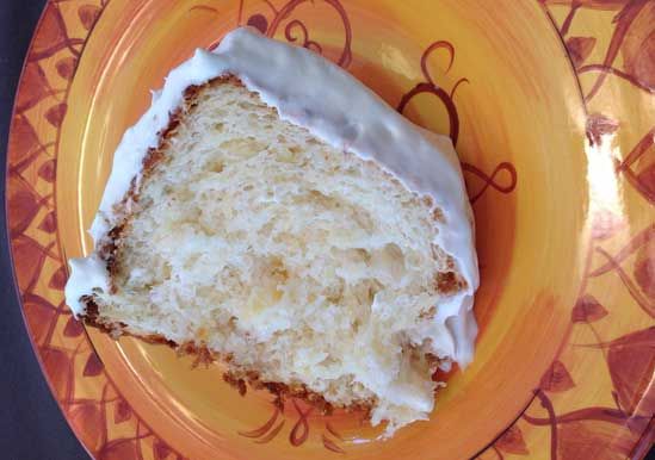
The camera sees the slice of cake at a depth of 0.258 metres.
The spot at 521,330 has a depth from the camera of 0.253 metres.
Taking depth into account, the slice of cake at pixel 288,232 and the spot at 521,330 are 0.066 metres apart.
In camera coordinates, the spot at 317,193 has a depth of 0.249 metres.
